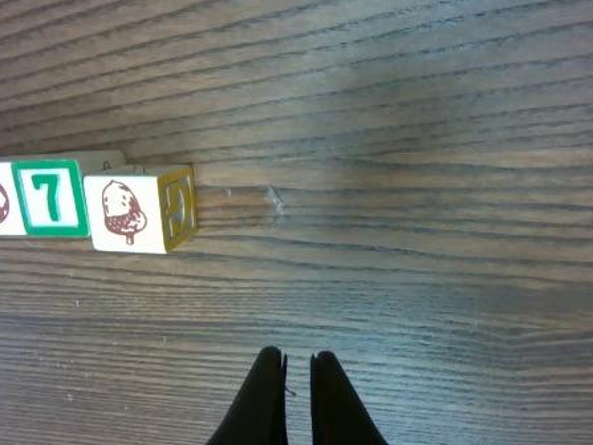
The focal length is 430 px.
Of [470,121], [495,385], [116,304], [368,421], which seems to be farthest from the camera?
[116,304]

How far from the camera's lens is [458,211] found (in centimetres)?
16.3

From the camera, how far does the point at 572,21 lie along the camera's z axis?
138mm

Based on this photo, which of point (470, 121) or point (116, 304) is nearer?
point (470, 121)

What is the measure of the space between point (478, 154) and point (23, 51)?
192mm

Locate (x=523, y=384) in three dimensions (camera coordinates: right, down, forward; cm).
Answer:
(9.5, 6.7, 17.6)

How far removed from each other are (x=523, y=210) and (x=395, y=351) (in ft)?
0.256

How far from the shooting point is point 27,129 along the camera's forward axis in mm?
195

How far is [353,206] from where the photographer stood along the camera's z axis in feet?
0.564

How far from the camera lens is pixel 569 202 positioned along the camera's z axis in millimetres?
154

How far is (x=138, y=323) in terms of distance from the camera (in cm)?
21.0

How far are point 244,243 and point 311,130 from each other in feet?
0.184

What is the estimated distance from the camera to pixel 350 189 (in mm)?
170

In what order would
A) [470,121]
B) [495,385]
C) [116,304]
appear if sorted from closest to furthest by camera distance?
1. [470,121]
2. [495,385]
3. [116,304]

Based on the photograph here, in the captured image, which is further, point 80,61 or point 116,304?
point 116,304

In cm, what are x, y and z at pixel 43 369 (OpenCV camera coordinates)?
(-13.4, 7.8, 23.2)

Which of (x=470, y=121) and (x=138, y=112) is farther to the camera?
(x=138, y=112)

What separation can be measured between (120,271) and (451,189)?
0.152 meters

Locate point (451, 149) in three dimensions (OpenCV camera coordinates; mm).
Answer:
(58, -27, 158)

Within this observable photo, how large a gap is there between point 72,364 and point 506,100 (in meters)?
0.236

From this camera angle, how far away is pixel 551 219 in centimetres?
15.7

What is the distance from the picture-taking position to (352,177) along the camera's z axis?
0.169 meters

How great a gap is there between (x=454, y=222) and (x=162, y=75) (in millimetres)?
130
